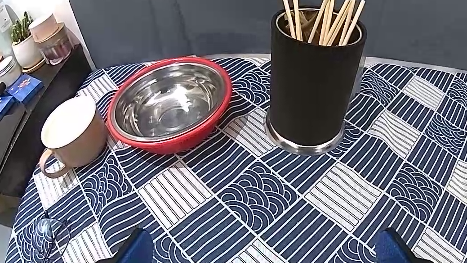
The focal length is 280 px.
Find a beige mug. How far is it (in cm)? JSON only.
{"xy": [73, 134], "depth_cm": 31.2}
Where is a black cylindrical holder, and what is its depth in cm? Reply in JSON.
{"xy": [313, 85], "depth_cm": 29.0}
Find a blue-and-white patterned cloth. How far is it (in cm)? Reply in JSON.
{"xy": [264, 202], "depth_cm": 32.9}
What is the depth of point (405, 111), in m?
0.425
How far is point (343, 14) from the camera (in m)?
0.294
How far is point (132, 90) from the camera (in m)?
0.387
